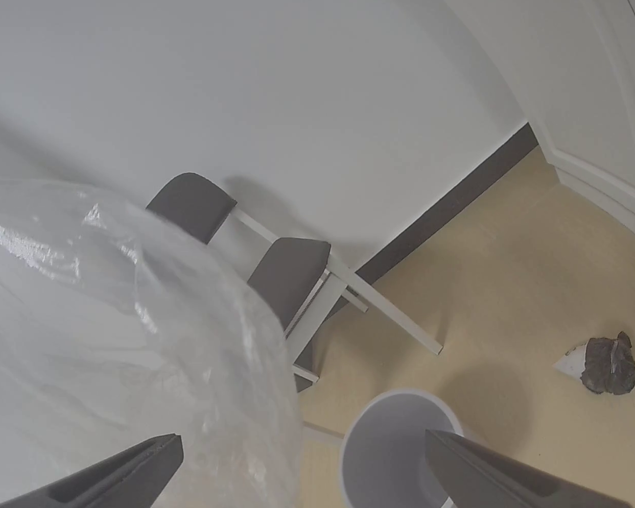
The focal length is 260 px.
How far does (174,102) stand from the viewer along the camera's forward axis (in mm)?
682

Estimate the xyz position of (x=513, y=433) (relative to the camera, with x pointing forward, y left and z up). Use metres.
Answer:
(0.366, -0.390, -0.322)

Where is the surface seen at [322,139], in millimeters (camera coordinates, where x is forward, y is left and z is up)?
(771, -16, 340)

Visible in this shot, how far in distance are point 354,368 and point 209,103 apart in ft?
3.076

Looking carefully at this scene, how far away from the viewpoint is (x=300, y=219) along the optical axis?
0.903 meters

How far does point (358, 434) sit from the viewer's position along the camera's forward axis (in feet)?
1.324

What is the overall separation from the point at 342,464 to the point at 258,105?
88.4 centimetres

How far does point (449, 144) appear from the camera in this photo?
77.4 cm

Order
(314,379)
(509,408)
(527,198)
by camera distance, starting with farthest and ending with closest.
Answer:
(314,379) → (527,198) → (509,408)

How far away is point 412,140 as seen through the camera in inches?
30.42

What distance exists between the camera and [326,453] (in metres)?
0.663

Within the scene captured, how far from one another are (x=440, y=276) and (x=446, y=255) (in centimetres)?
8.1

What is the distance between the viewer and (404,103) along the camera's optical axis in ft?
2.353

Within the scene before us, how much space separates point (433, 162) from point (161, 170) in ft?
2.849

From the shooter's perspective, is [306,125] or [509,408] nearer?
[509,408]

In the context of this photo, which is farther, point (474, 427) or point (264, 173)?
point (264, 173)

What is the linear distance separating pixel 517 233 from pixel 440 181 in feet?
0.973

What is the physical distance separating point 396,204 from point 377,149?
193 mm

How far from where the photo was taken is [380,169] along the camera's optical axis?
32.31 inches

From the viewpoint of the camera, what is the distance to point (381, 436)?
0.420m

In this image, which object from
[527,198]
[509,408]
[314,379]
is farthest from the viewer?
[314,379]

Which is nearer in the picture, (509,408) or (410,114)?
(509,408)

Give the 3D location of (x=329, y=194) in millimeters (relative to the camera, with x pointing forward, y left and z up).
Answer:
(861, -39, 191)
